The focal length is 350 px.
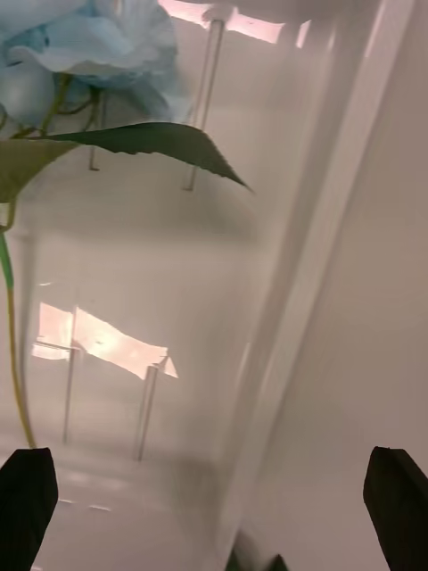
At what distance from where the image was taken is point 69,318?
0.207 metres

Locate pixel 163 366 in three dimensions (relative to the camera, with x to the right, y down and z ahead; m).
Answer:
(-0.030, 0.049, 0.214)

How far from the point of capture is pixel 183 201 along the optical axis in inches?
7.23

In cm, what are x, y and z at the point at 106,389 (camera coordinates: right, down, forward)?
(-6.7, 6.6, 22.0)

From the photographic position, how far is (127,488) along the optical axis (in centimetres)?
24.3

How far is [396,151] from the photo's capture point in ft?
0.577

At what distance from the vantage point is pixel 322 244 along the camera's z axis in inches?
5.97

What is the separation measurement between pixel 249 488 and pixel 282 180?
0.172m

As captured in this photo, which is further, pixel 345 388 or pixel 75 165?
pixel 345 388

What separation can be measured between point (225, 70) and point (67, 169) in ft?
0.306

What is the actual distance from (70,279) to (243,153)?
11.8cm

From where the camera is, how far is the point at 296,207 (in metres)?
0.179

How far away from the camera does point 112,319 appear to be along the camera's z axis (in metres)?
0.206

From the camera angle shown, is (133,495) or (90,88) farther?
(133,495)

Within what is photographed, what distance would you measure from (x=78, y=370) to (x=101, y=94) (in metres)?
0.156

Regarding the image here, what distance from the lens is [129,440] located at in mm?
232

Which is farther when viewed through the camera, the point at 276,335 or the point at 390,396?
the point at 390,396

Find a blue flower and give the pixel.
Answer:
[81,45]
